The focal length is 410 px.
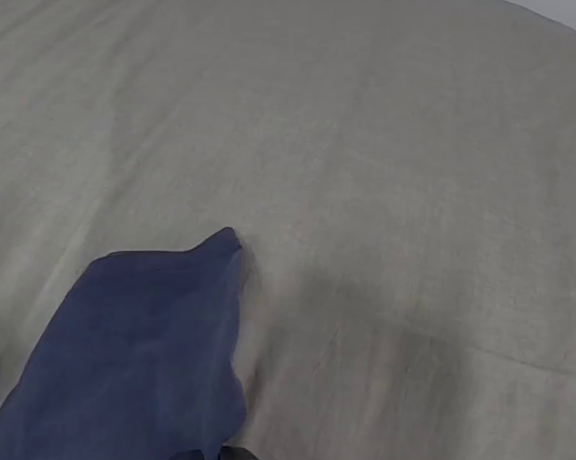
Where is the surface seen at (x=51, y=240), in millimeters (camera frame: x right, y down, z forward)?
(-165, 5, 258)

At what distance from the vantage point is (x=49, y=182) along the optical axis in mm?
291

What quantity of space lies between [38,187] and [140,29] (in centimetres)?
27.8

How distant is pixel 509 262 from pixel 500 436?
0.414 feet

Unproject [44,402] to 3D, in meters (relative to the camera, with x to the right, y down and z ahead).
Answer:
(-0.129, 0.092, 0.180)

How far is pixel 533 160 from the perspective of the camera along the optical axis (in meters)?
0.356

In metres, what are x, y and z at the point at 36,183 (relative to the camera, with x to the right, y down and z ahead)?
(-0.200, -0.042, 0.290)

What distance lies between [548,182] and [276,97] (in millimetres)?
264

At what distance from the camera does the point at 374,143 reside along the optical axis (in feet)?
1.126

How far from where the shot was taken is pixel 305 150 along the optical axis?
33.0cm

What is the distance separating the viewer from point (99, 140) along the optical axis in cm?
32.2

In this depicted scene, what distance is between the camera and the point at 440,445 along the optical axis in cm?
20.3

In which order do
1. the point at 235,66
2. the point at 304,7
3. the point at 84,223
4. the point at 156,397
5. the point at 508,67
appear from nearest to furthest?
the point at 156,397 → the point at 84,223 → the point at 235,66 → the point at 508,67 → the point at 304,7

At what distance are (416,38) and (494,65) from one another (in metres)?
0.105

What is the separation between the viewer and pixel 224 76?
392 mm

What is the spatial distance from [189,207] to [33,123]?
0.198 m

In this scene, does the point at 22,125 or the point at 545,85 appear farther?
the point at 545,85

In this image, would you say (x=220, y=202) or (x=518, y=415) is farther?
(x=220, y=202)

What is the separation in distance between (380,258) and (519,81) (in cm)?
35.5

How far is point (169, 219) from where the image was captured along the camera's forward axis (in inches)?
10.90

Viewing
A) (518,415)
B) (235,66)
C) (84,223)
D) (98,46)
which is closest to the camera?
(518,415)

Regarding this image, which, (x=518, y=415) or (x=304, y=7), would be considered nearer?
(x=518, y=415)

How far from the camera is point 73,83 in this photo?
0.378 metres
